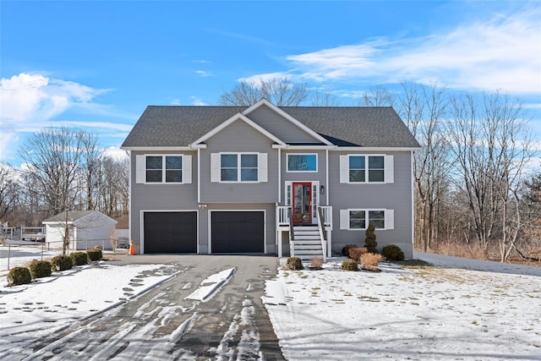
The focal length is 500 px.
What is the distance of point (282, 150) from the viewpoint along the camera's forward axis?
22969mm

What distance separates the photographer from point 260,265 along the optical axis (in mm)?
18594

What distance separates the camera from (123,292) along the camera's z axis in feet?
41.0

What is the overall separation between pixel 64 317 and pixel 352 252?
43.8 feet

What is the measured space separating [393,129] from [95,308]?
18.3m

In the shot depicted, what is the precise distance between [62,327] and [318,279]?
26.7ft

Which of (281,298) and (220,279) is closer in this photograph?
(281,298)

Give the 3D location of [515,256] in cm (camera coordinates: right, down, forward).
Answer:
(1499, 466, 3069)

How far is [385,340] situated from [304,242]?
1253 centimetres

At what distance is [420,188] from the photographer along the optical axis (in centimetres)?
3975

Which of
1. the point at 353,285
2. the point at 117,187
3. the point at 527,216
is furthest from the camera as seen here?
the point at 117,187

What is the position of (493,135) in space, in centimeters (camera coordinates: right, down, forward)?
(1709, -344, 3844)

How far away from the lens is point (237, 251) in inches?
916

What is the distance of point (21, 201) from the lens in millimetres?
61844

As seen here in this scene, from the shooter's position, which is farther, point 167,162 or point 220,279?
point 167,162

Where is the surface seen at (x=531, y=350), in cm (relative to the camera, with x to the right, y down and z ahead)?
(404, 263, 776)

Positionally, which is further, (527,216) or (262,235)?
(527,216)

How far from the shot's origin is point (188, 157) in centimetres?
2319

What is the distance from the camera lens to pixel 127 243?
41000mm

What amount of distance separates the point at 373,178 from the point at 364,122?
3562mm

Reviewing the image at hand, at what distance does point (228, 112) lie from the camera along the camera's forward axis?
26.7 metres

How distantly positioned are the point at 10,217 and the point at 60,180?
529 inches

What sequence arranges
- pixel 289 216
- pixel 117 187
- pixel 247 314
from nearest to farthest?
pixel 247 314
pixel 289 216
pixel 117 187
